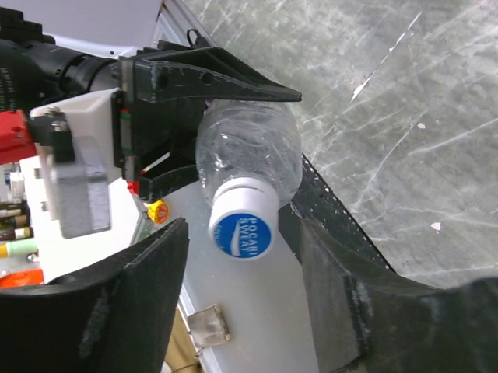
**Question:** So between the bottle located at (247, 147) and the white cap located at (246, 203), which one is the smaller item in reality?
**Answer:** white cap

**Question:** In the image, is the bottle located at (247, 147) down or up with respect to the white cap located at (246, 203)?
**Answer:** up

